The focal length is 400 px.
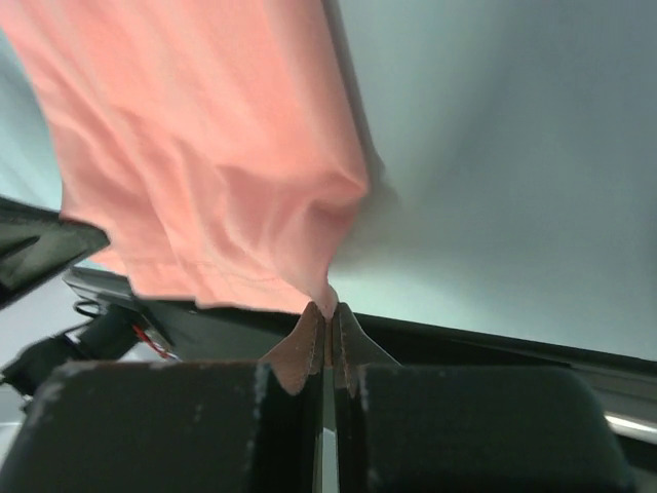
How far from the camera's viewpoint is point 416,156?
0.143 metres

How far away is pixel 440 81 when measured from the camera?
11.9 centimetres

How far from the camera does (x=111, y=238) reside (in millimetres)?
250

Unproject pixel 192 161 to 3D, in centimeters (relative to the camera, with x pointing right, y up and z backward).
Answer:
(-7.4, 4.7, -20.2)

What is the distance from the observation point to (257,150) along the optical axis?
173 mm

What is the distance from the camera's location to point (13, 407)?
43.7 centimetres

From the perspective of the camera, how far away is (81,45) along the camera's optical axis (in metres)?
0.190

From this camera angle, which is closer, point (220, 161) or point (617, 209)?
point (617, 209)

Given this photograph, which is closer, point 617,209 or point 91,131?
point 617,209

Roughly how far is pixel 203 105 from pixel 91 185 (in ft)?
0.367

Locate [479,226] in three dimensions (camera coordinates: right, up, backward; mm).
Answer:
(53, 10, -148)

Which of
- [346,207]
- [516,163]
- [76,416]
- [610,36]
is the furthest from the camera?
[346,207]

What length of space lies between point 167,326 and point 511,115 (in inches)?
17.69

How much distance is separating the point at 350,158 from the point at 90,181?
17.6cm

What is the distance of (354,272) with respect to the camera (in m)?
0.217

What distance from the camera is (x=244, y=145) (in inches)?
6.87

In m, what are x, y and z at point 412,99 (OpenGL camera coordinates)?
(0.025, 0.051, -0.129)

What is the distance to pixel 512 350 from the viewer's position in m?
0.180

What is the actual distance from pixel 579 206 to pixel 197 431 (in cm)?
12.6

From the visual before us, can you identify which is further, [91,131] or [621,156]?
[91,131]

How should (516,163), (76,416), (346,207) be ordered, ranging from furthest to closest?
(346,207) → (516,163) → (76,416)

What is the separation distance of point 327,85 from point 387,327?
134 mm

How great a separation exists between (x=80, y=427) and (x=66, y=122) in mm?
257
